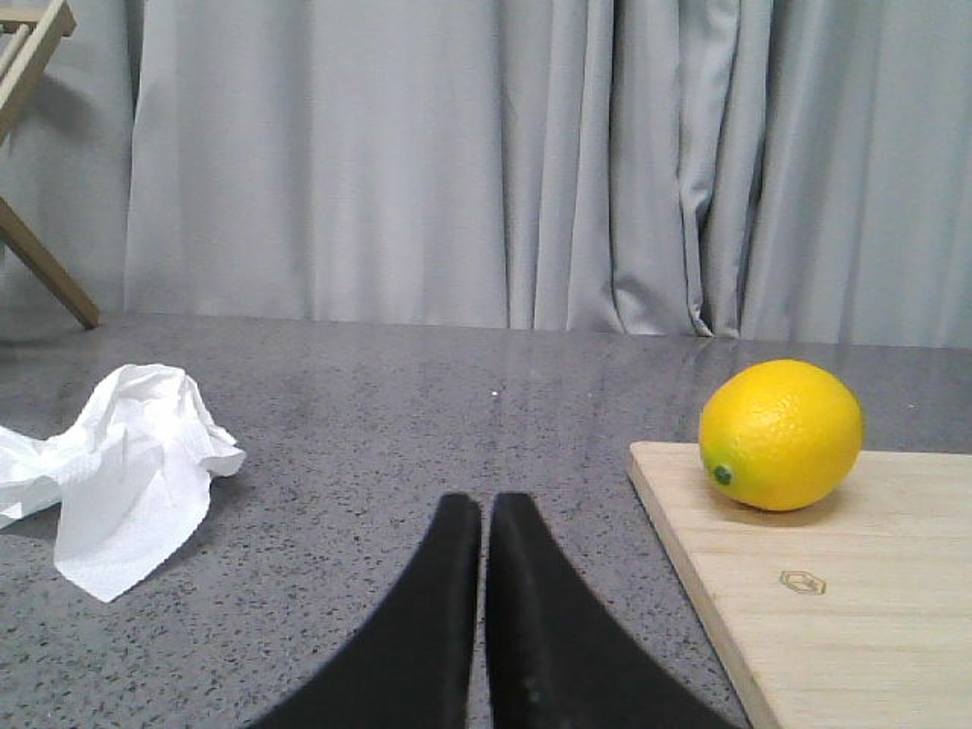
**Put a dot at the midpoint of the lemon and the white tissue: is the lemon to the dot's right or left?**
right

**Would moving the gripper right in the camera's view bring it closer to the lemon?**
yes

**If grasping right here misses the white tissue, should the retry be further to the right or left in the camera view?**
left

